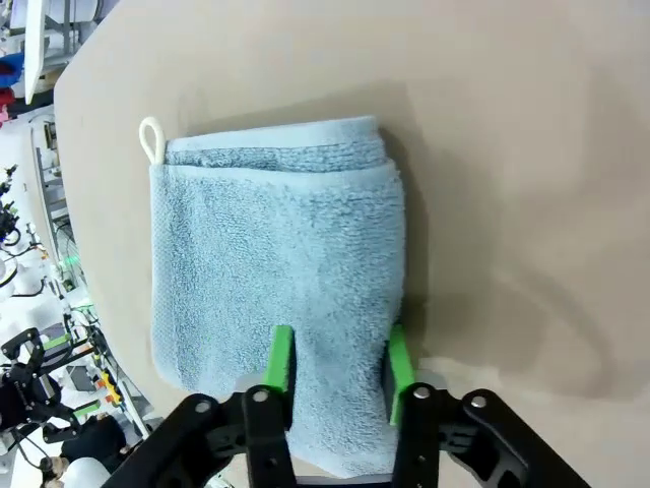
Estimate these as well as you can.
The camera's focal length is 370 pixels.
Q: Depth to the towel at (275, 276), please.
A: approx. 15 centimetres
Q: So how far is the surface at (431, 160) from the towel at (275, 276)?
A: approx. 8 centimetres
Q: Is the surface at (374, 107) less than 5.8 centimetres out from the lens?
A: no
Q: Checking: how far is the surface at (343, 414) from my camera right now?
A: approx. 15 centimetres
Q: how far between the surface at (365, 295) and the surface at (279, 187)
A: approx. 5 centimetres
